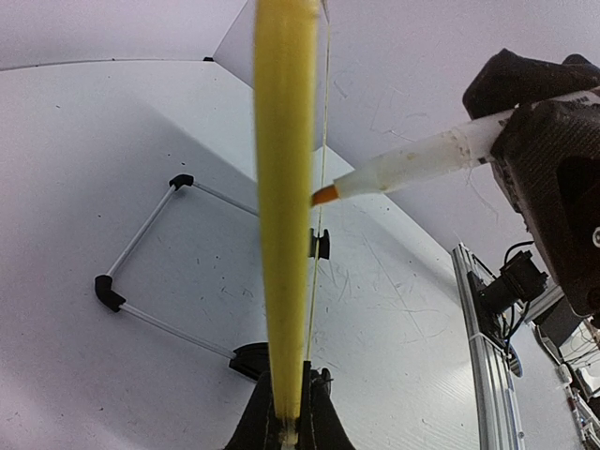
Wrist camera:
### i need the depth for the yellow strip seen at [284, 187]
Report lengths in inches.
1.6 in

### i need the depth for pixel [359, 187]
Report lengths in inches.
2.7 in

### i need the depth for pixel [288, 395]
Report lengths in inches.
2.6 in

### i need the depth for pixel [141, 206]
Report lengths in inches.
9.9 in

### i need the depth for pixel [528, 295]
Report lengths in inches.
17.6 in

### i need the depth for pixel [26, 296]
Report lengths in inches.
5.6 in

